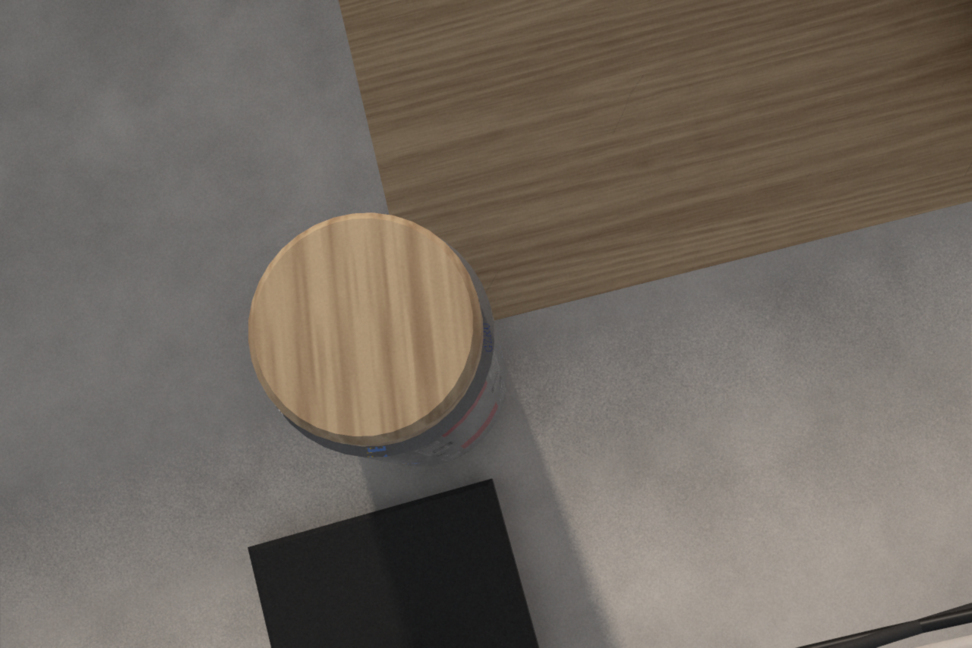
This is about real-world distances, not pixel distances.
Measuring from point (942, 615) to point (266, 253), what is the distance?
0.283m

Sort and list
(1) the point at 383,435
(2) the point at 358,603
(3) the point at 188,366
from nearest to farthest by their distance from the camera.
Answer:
(1) the point at 383,435 → (2) the point at 358,603 → (3) the point at 188,366

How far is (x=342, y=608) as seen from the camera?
0.382 m

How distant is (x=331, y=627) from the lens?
38.1cm

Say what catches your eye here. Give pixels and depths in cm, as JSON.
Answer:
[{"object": "jar", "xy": [378, 341], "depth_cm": 26.5}]

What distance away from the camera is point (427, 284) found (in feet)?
0.876

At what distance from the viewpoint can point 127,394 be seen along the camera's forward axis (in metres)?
0.413

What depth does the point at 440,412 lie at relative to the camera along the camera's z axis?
26.4 centimetres

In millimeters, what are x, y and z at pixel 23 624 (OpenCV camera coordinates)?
(-177, 115, 401)

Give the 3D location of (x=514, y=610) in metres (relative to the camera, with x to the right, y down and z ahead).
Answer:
(0.010, 0.103, 0.379)

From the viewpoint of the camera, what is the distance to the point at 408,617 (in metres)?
0.380

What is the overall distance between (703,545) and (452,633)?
0.099m

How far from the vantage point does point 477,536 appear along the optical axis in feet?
1.259

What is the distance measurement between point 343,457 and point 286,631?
0.067 metres

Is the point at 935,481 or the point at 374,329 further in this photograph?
the point at 935,481

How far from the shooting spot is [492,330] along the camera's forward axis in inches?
11.19

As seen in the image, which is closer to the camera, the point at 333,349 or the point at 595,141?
the point at 333,349

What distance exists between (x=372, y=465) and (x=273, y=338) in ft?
0.483
